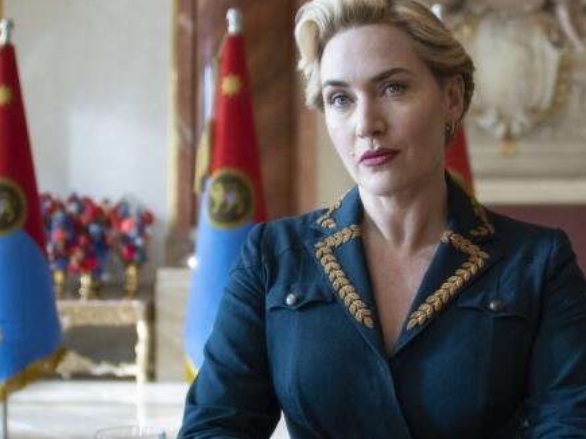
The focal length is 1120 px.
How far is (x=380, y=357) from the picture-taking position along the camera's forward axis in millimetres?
1592

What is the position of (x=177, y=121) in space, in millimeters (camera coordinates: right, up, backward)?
(-934, 795, -9282)

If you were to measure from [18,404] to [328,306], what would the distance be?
244 inches

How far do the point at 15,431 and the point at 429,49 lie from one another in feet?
17.1

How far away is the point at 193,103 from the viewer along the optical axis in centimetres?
926

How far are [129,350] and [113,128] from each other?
1879 millimetres

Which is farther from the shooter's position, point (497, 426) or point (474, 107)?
point (474, 107)

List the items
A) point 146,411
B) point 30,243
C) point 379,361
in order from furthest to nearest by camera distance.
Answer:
point 146,411 > point 30,243 > point 379,361

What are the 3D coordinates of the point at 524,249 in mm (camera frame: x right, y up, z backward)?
(350, -46, -1659)

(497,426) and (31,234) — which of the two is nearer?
(497,426)

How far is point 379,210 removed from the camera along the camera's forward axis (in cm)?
173

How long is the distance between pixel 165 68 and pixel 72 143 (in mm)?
1002

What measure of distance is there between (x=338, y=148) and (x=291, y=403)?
1.27 feet

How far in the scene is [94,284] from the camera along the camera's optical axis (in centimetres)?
897

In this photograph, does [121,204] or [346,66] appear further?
[121,204]

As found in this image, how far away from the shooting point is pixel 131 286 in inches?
354

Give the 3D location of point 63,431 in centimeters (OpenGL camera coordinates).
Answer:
(-126, -118, -633)

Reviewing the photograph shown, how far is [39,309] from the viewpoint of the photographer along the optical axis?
202 inches

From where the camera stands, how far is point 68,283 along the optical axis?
29.8 ft

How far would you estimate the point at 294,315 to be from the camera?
1663 mm

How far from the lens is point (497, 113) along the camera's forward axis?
881 centimetres

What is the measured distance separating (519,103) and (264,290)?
24.2 feet

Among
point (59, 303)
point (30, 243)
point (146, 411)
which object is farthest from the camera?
point (59, 303)
